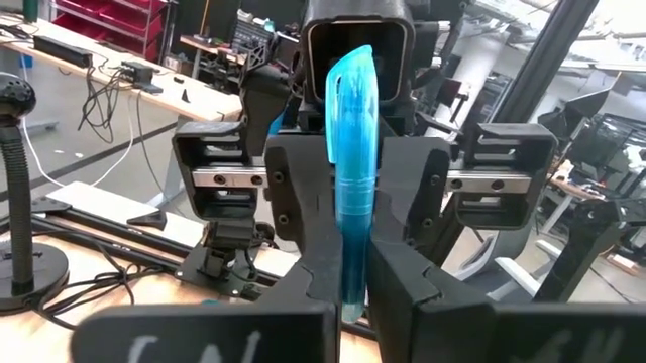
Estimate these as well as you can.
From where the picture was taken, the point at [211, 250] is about 0.6 meters away.
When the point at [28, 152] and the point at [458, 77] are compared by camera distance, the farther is the point at [458, 77].
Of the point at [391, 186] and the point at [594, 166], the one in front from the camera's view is the point at [391, 186].
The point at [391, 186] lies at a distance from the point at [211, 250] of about 0.5 meters.
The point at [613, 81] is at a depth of 4.5 meters.
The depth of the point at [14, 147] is 0.4 meters.
